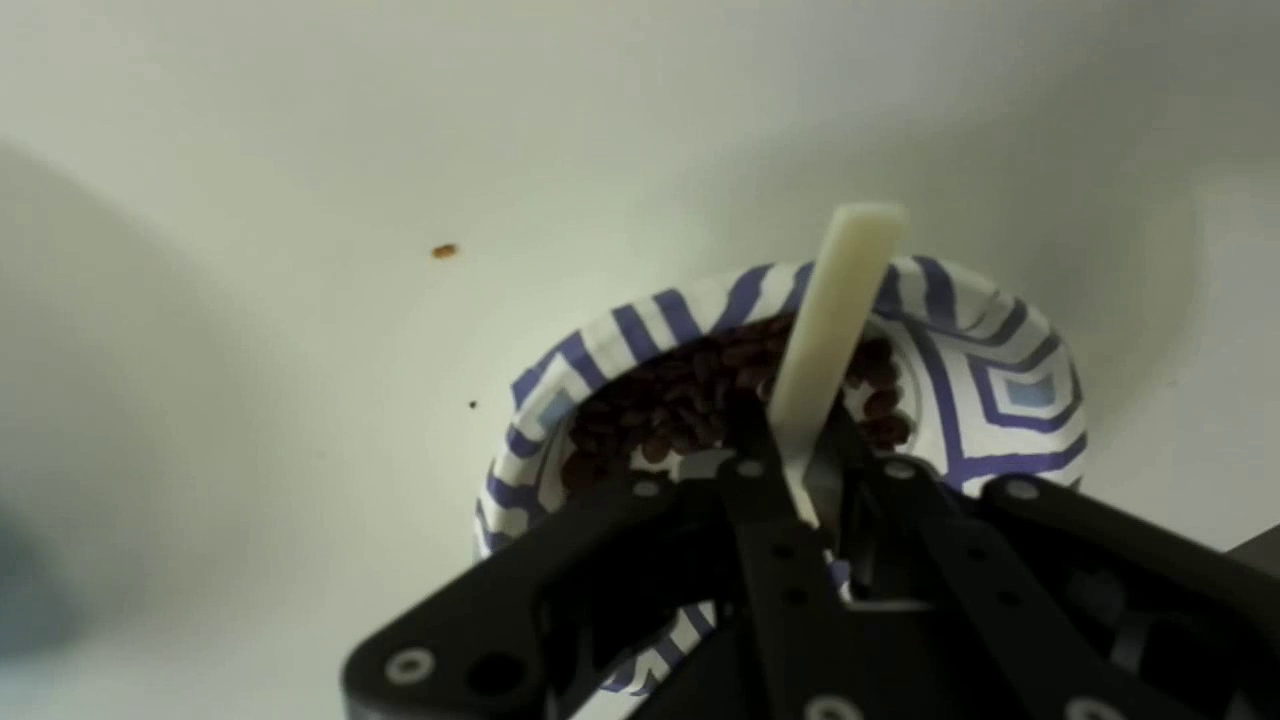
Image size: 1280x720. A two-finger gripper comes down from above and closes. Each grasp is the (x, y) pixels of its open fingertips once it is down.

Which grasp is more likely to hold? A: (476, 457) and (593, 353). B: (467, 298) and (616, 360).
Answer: B

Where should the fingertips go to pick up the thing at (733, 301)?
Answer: [[411, 304], [635, 391]]

